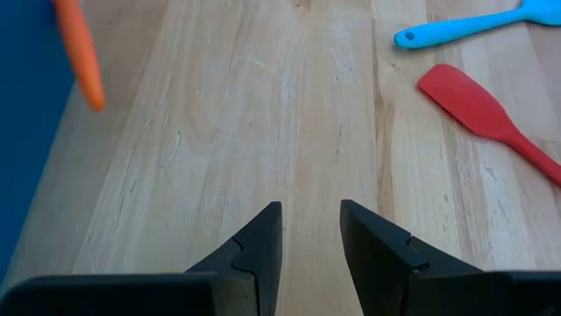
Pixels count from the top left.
What's the depth to pixel 341,57? Roughly is fine. -> 19 cm
What's the depth to pixel 323,206? Roughly is fine. -> 15 cm
What's the depth to pixel 279,160? Roughly is fine. -> 16 cm
